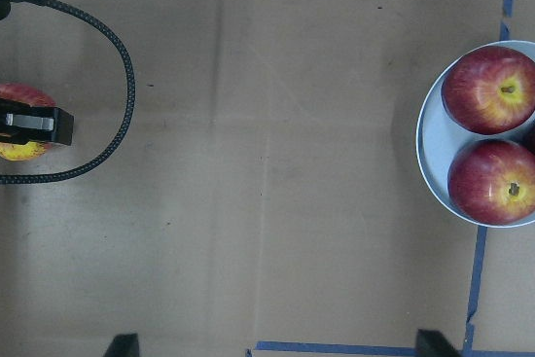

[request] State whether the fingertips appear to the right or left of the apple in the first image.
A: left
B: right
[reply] A: left
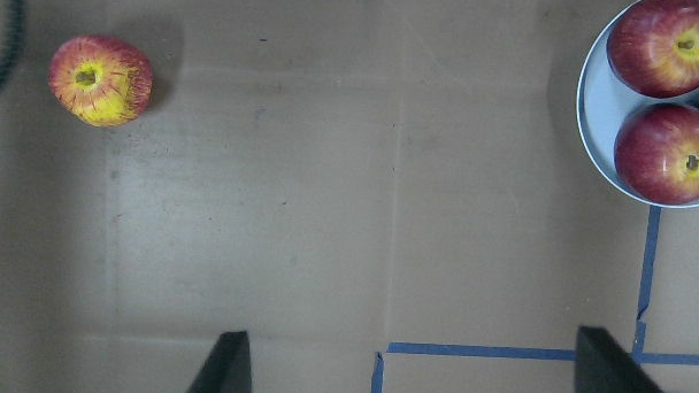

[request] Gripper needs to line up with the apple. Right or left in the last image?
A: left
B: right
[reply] B: right
